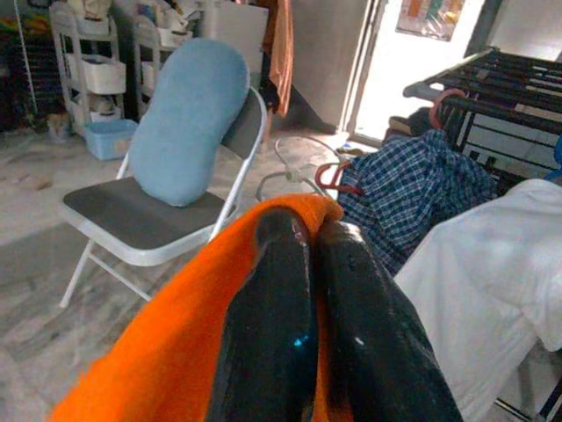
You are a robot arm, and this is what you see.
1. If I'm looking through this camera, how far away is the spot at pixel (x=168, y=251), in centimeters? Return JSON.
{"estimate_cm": 84.1}
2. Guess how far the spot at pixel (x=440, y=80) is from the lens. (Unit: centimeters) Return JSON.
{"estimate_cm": 69.7}
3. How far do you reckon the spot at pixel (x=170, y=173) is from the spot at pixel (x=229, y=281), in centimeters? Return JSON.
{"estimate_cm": 93.0}
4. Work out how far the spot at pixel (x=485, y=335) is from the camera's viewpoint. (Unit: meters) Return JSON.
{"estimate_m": 0.684}
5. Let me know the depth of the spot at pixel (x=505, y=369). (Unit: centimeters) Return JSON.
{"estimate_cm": 73.6}
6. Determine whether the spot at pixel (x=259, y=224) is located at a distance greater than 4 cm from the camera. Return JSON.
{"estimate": true}
